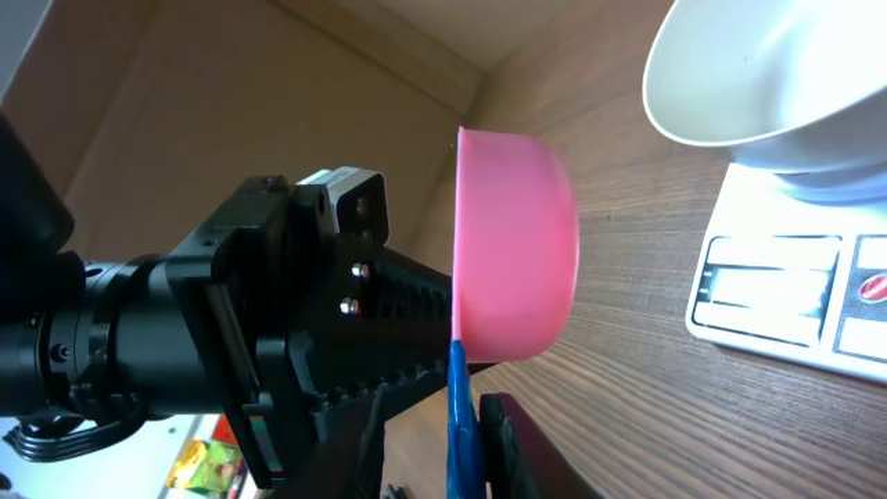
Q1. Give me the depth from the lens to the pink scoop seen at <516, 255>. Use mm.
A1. About 109 mm.

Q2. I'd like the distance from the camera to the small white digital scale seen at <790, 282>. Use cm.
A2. About 22.4 cm.

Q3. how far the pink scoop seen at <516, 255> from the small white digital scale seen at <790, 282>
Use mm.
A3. About 196 mm.

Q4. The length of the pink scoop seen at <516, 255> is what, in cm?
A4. About 6.1 cm.

